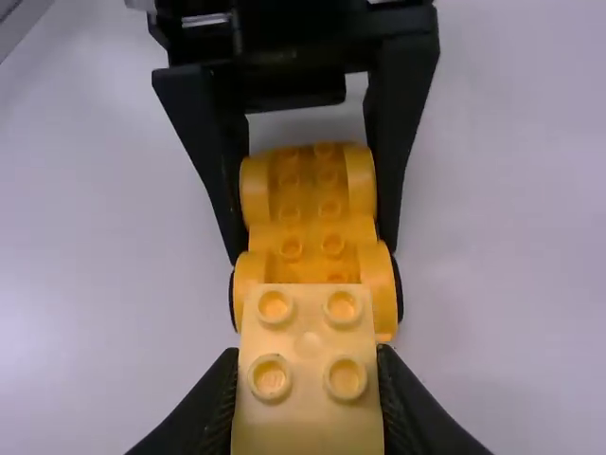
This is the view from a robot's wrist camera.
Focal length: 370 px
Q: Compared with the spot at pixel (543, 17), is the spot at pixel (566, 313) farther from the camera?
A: No
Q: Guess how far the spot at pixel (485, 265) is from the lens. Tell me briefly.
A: 15.8 cm.
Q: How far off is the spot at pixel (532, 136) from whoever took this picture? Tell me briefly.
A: 19.3 cm, roughly.
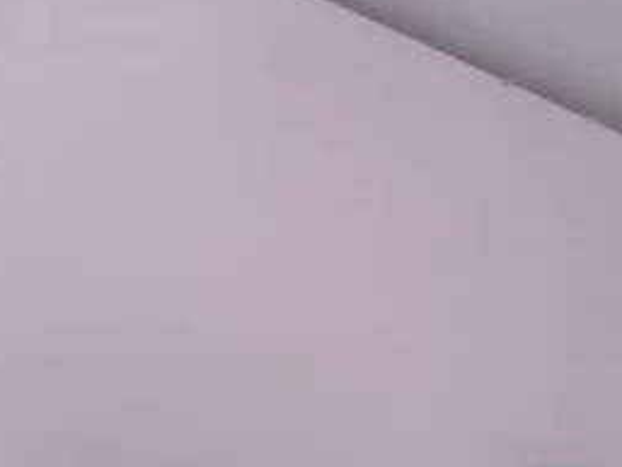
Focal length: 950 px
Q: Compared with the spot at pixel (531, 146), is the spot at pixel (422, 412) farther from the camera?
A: No
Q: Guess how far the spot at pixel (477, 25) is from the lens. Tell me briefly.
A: 46.9 cm.
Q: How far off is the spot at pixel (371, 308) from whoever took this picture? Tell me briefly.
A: 39.1 cm, roughly.
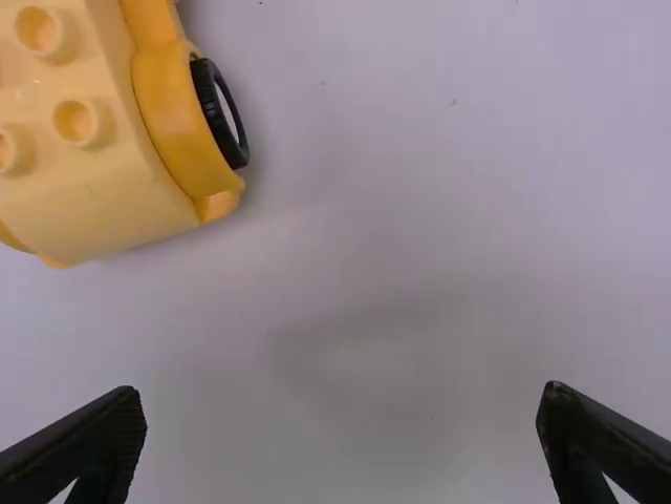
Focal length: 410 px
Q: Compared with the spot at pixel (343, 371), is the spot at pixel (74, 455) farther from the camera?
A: No
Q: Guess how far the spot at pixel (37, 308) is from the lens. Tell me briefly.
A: 12.1 cm.
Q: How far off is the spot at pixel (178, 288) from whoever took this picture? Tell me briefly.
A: 12.1 cm, roughly.
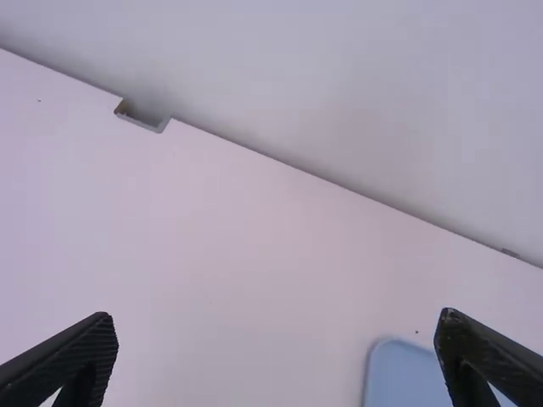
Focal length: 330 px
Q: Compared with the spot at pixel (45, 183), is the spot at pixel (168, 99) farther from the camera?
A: Yes
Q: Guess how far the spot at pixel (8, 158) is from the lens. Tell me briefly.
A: 35.5 cm.
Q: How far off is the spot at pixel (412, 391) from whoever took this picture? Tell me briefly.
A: 35.9 cm, roughly.
